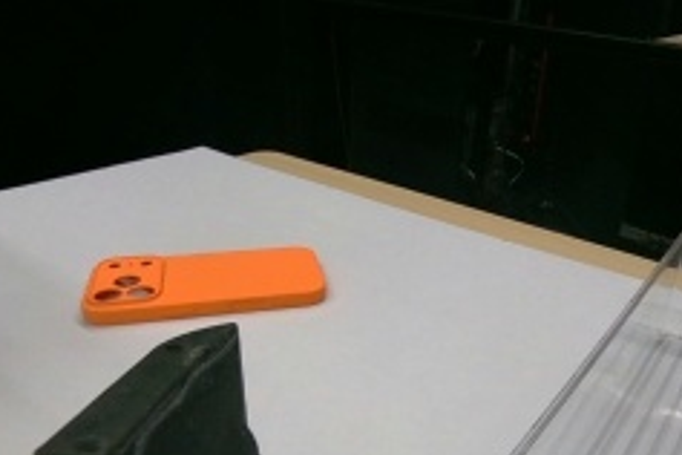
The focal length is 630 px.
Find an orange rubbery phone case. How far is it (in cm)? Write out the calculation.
Pixel: (145, 286)
Edge pixels: (83, 293), (321, 273)
Span in pixels = √((321 − 83)² + (293 − 273)²) = 239 px
True span ≈ 15.0 cm
Distance = focal length × true span / span in pixels = 630 × 15.0 / 239 = 39.5 cm
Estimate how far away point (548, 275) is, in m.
0.480
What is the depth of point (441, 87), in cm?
165.0
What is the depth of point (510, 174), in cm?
217.5
